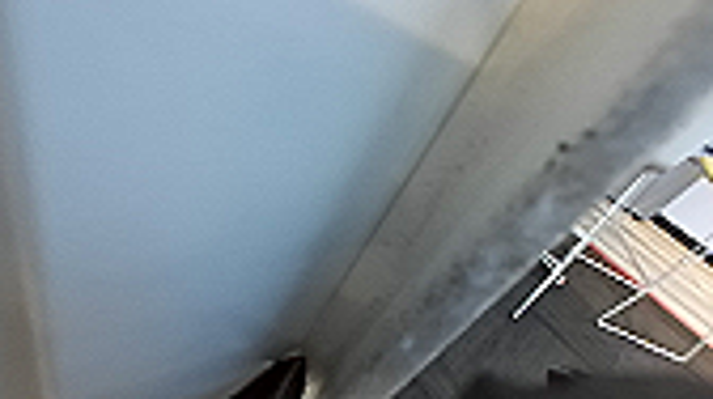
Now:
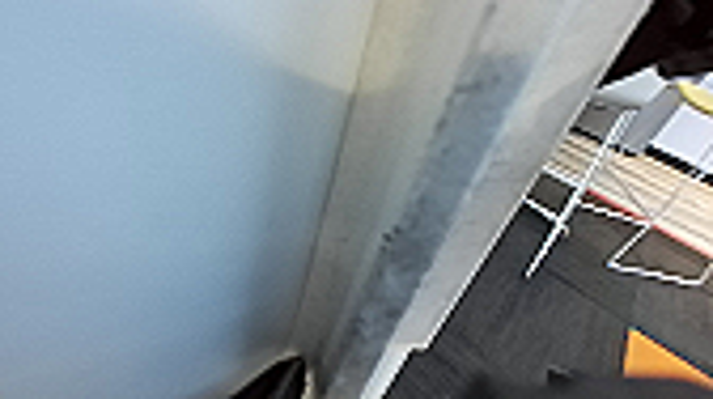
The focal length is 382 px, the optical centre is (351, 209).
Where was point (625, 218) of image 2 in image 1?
[624, 281]
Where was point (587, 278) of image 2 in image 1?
[575, 330]
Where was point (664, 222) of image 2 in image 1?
[660, 293]
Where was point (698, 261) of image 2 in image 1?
[686, 337]
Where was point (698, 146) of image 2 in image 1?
[707, 224]
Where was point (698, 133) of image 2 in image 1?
[709, 212]
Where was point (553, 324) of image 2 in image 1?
[533, 369]
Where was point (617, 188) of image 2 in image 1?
[619, 249]
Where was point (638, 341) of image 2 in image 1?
out of view
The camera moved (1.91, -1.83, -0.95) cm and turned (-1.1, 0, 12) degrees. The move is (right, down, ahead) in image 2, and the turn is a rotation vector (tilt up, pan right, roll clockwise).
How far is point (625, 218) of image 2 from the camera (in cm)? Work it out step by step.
Match in image 1: (624, 281)
Lens distortion: small
Corrected for the turn = (624, 281) rotated by (1.1, 0, -12) degrees = (632, 215)
Shift in x = 632 - 625 = 7 px, too small to triangulate
Depth by eye ≈ 222.5 cm
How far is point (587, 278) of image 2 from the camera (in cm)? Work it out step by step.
Match in image 1: (575, 330)
Lens distortion: small
Corrected for the turn = (575, 330) rotated by (1.1, 0, -12) degrees = (593, 273)
Shift in x = 593 - 587 = 6 px, too small to triangulate
Depth by eye ≈ 174.3 cm
